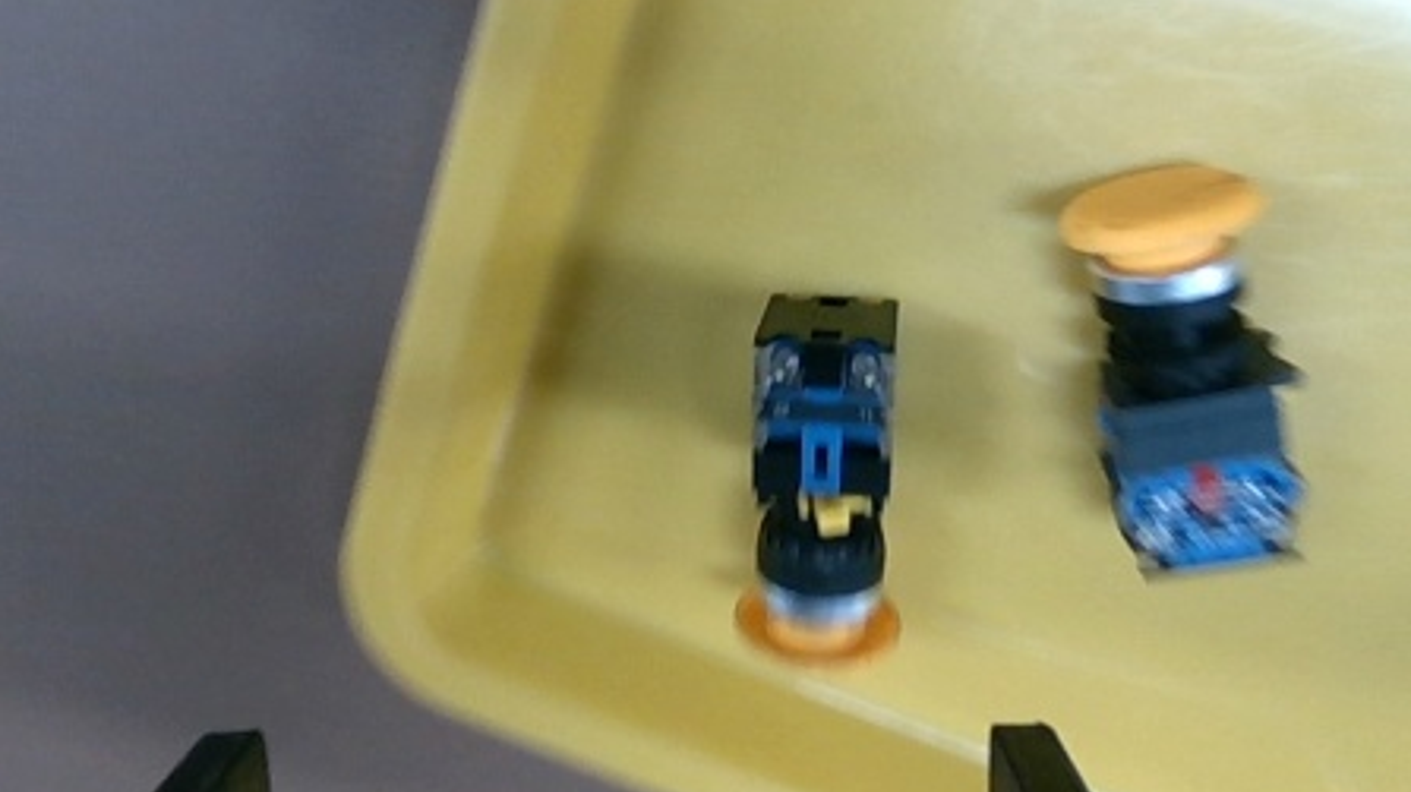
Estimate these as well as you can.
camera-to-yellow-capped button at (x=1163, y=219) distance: 240 mm
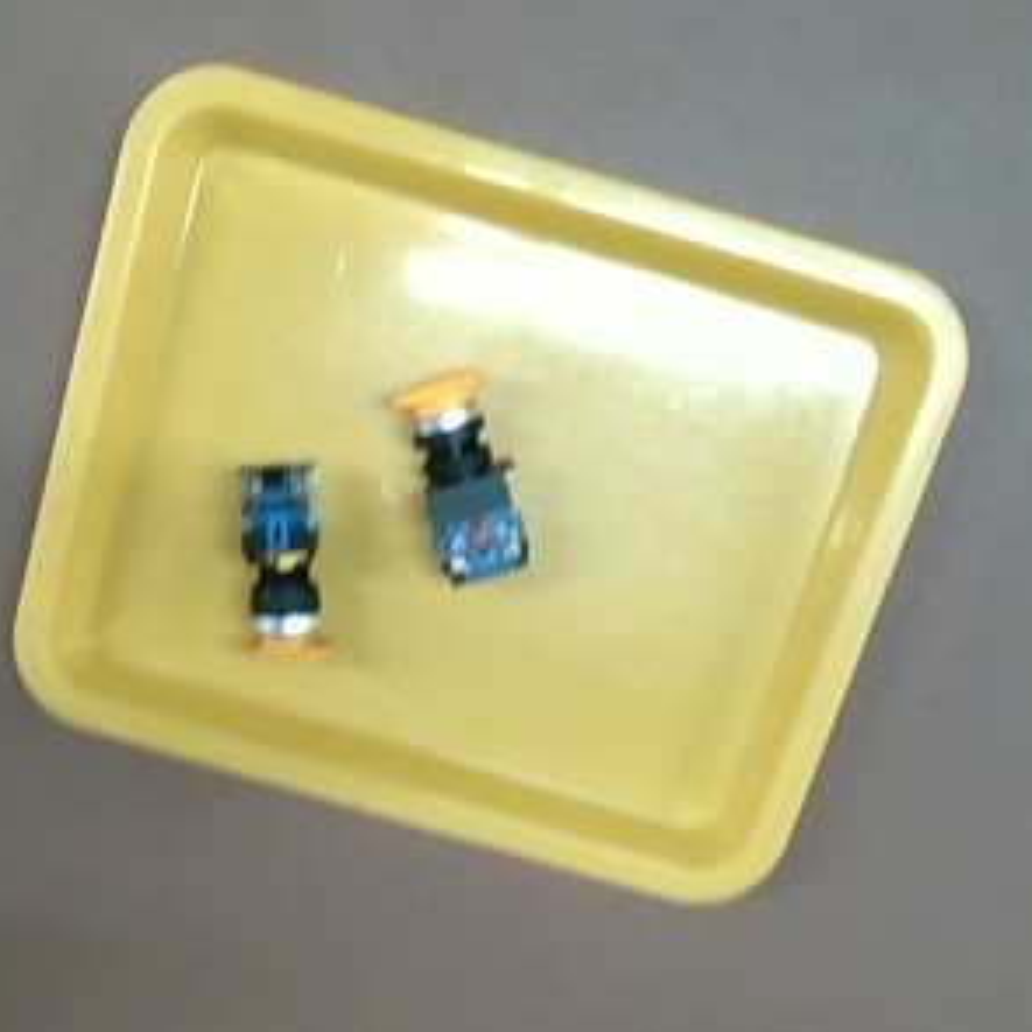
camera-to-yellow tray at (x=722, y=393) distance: 541 mm
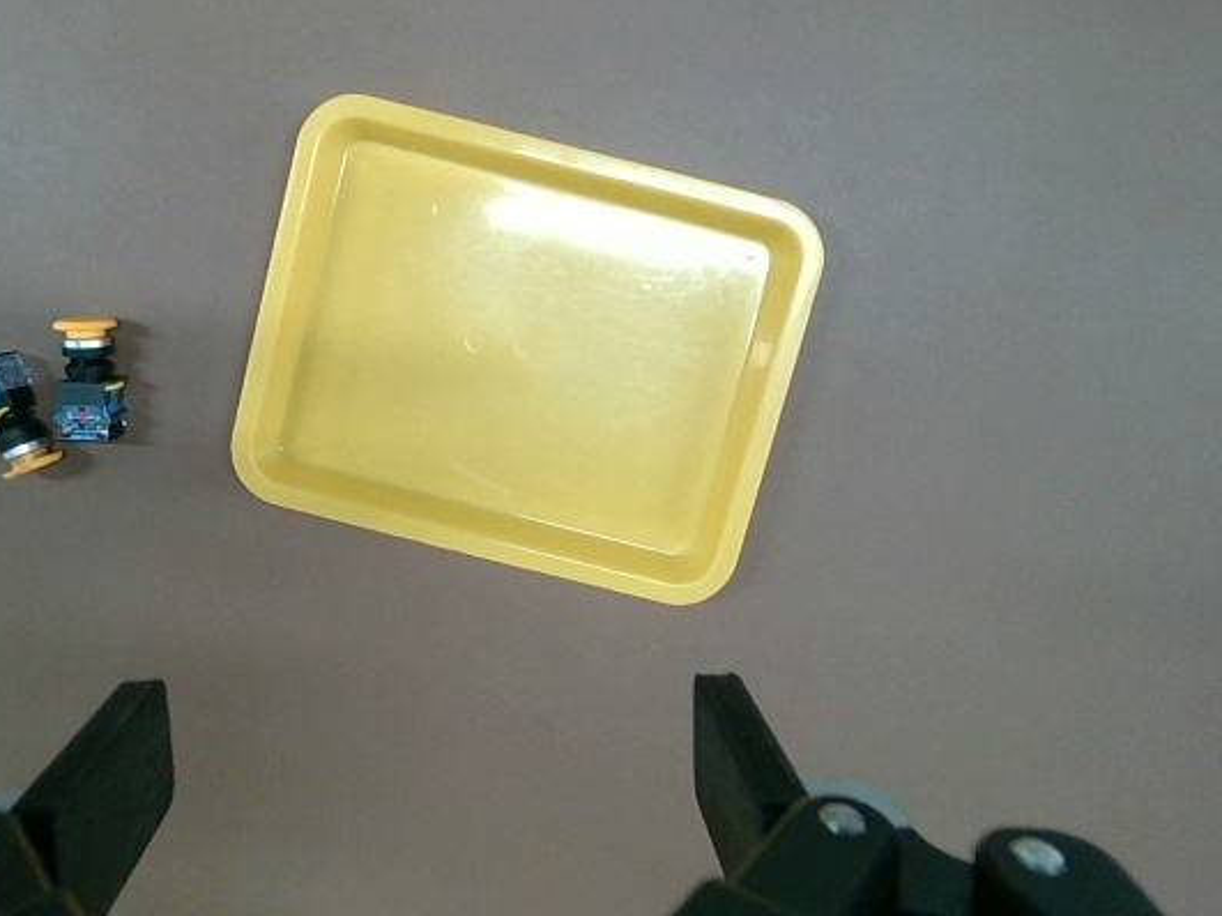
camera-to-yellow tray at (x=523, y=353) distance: 581 mm
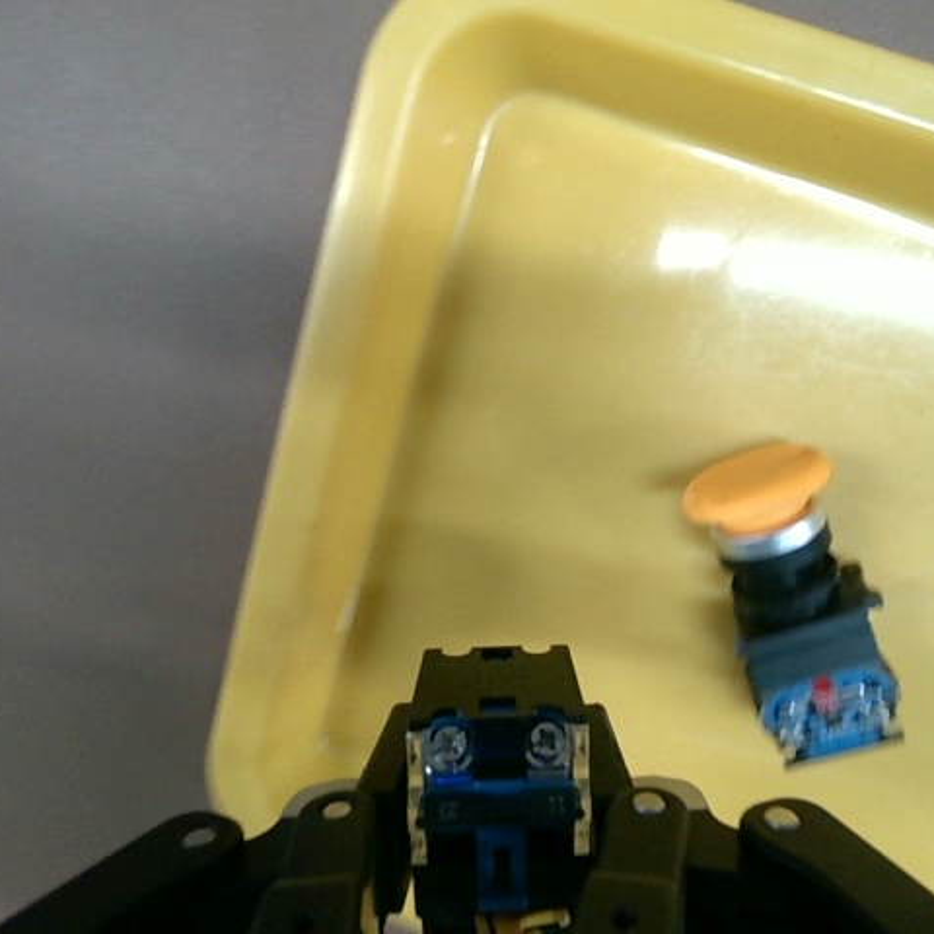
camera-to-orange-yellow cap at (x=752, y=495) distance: 184 mm
